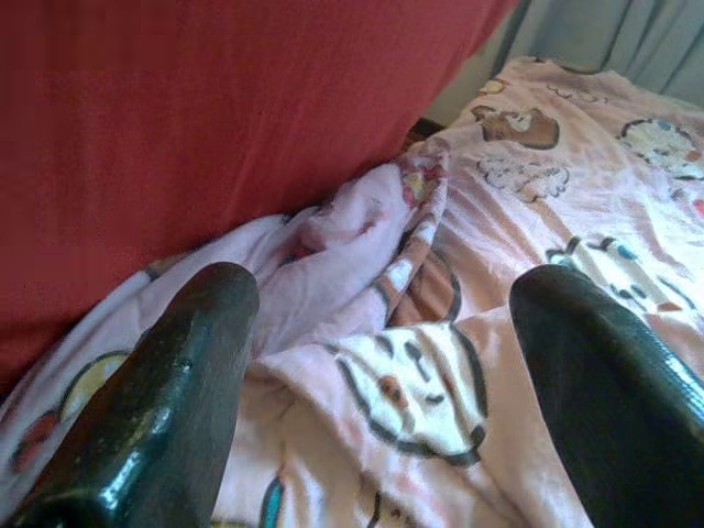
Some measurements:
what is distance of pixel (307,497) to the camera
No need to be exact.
0.28 m
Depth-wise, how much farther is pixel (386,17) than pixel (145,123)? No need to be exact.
0.10 m
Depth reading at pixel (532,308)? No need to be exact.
0.09 m
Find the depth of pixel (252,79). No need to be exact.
0.27 m
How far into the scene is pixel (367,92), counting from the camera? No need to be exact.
0.41 m
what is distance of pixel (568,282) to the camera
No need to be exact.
0.09 m
